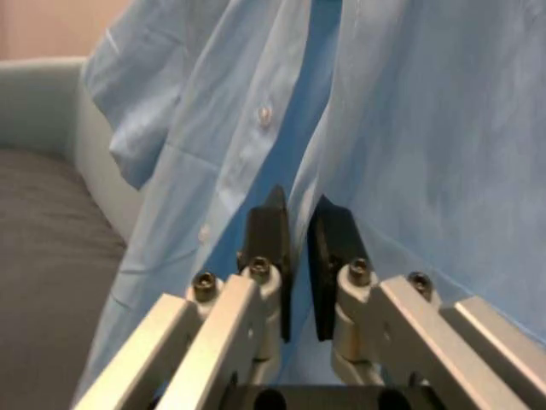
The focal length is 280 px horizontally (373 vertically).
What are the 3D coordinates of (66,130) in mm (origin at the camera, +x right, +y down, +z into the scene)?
(-976, -271, 1305)

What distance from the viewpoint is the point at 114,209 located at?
1086mm

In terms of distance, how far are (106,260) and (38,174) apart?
19.62 inches

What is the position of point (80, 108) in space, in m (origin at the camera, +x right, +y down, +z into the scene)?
(-0.872, -0.334, 1.256)

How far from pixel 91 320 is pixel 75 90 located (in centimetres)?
92.2

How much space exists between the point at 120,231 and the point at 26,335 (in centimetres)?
44.6

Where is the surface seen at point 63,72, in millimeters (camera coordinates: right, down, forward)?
(-925, -448, 1221)

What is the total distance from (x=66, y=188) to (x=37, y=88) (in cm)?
36.1

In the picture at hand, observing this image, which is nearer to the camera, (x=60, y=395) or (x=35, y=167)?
(x=60, y=395)

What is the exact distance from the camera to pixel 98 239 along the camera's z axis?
1.005 metres

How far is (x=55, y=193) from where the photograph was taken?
1088 mm

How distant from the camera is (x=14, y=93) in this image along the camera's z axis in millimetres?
1135

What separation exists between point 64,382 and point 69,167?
93.2 centimetres

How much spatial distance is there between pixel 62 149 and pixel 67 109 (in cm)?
15.1

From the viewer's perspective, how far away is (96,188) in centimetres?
116.9

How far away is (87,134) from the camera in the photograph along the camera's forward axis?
1233mm

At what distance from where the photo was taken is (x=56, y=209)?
1021 mm

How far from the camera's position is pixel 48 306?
28.56 inches

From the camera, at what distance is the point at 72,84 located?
1254 mm
